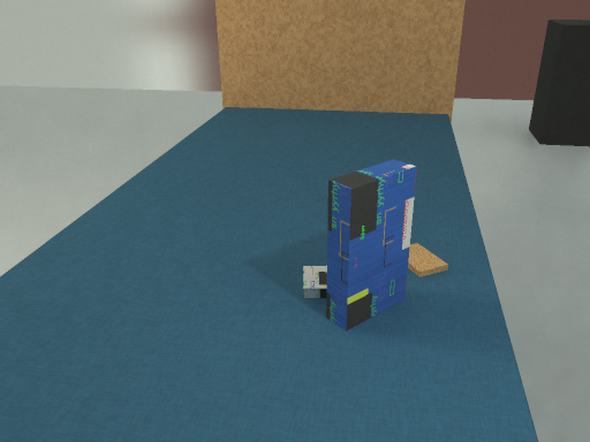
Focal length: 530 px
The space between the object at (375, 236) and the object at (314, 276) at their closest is 24 mm.
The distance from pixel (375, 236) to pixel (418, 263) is 183 mm.
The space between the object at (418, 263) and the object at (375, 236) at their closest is 59 mm.
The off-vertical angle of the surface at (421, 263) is 89 deg.
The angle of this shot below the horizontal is 25 deg.
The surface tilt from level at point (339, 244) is 90 deg.
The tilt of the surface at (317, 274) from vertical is 90 deg.
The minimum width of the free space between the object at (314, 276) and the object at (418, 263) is 107 mm.
